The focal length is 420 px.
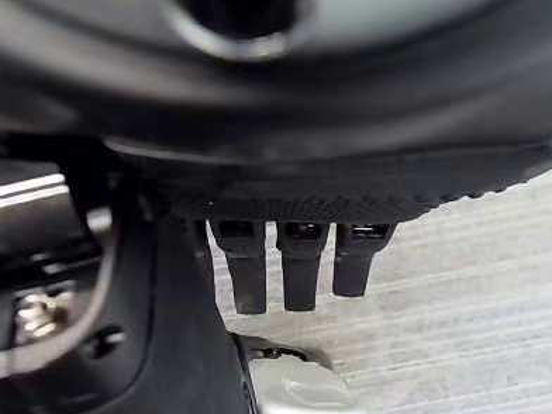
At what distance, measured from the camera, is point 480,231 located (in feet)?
1.98

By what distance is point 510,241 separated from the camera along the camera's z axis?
0.60m

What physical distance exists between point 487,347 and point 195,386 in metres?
0.62

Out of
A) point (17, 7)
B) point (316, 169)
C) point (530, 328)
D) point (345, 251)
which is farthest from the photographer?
point (530, 328)

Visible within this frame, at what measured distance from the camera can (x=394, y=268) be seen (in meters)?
0.61

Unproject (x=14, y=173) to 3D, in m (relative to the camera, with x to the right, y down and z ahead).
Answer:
(-0.031, -0.004, 0.052)

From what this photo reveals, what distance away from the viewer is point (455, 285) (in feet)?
1.95

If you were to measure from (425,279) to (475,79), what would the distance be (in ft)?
1.95

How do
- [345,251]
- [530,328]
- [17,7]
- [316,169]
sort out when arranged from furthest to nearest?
1. [530,328]
2. [345,251]
3. [316,169]
4. [17,7]

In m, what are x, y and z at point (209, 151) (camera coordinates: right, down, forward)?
(-0.009, -0.007, 0.060)

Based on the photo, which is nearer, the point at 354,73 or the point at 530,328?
the point at 354,73

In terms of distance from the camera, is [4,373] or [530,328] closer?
[4,373]

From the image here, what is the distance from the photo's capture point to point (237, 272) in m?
0.15

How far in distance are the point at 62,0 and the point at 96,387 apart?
0.04 m

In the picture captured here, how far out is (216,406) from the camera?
0.08 m

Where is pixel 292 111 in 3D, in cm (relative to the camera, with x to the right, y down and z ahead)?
(0.2, -1.1, 5.4)

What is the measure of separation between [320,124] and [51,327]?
1.62 inches

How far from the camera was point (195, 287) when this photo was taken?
0.07m

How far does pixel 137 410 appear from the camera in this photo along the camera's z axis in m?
0.06

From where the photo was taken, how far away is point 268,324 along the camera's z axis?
616mm

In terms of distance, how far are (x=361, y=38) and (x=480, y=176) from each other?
3.4 centimetres

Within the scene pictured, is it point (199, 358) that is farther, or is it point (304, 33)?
point (199, 358)

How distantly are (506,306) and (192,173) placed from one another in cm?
63.5
